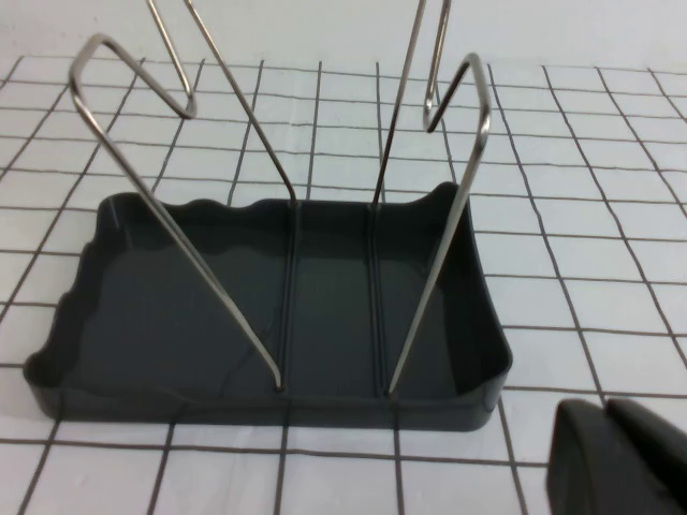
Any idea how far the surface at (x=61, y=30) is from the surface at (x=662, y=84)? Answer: about 61.3 centimetres
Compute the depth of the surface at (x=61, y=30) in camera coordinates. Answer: about 64.8 centimetres
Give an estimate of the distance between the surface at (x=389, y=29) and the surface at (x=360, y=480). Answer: about 46.6 centimetres
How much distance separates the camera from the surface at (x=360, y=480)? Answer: about 32.5 centimetres
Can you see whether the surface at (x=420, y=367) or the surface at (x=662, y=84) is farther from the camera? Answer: the surface at (x=662, y=84)
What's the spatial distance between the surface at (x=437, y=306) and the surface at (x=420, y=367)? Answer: about 5.1 centimetres
